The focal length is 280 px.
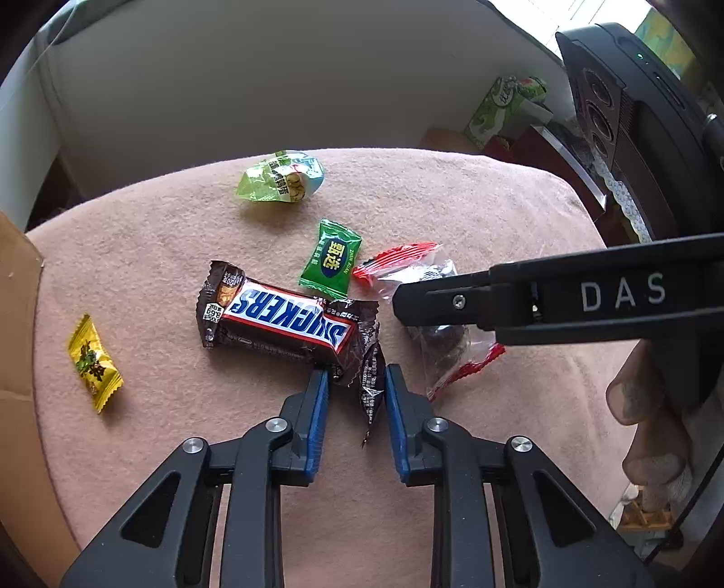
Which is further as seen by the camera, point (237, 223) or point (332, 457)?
point (237, 223)

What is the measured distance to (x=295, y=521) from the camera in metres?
0.095

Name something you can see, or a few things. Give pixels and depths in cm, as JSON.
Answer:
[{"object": "small dark wrapper", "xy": [371, 385], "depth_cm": 11.3}]

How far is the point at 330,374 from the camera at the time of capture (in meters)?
0.113

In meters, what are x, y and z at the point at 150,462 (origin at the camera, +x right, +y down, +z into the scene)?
(-0.096, 0.074, 0.086)

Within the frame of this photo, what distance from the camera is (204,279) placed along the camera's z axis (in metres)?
0.126

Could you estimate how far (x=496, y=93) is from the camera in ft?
1.820

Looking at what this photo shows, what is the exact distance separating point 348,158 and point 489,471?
199mm

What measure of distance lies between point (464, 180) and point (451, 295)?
0.163 metres

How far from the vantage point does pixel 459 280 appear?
0.098 metres

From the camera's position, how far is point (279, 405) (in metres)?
0.115

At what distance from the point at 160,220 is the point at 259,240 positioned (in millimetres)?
66

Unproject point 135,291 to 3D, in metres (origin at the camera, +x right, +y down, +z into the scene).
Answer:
(-0.116, -0.005, 0.113)

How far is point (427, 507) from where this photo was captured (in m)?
0.109

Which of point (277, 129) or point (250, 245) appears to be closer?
point (250, 245)

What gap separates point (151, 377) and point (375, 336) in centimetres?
10.8

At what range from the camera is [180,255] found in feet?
0.416

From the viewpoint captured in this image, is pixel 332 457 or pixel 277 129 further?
pixel 277 129
